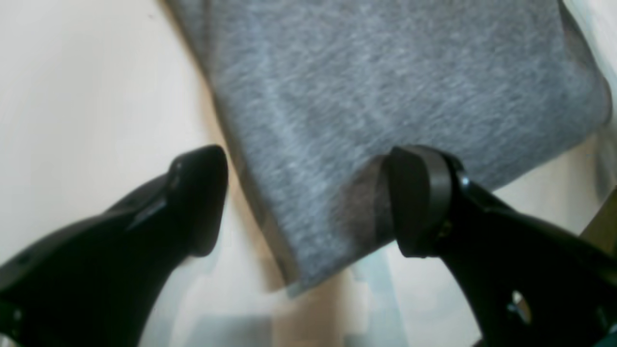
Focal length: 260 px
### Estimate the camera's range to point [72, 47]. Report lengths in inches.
4.6

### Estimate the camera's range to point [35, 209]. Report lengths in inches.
4.3

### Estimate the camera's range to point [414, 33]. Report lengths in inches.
5.9

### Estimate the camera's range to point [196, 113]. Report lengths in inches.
4.8

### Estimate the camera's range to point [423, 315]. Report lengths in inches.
5.5

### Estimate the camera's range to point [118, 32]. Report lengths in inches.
4.8

